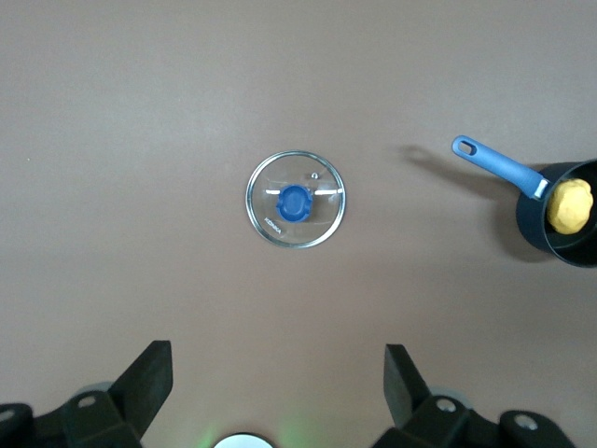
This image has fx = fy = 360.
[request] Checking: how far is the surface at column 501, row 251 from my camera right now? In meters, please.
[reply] 0.650 meters
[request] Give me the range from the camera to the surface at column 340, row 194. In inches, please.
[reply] 25.0 inches
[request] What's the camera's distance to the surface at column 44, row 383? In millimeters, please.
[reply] 707 millimeters
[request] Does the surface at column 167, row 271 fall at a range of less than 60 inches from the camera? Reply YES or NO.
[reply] YES
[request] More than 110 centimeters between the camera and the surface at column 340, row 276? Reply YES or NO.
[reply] NO
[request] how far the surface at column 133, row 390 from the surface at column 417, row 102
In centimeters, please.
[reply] 61.2 centimeters
